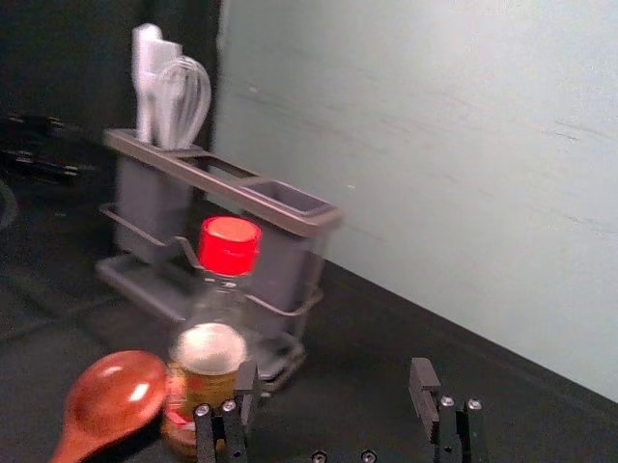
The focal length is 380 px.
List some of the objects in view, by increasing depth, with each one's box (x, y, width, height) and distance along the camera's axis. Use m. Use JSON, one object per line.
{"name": "glass bottle", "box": [162, 217, 99, 244], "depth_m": 0.214}
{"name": "brown wooden spoon", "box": [51, 350, 115, 113], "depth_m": 0.268}
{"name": "gray utensil holder", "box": [99, 129, 244, 210], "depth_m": 0.349}
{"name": "white whisk", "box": [154, 56, 57, 94], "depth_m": 0.357}

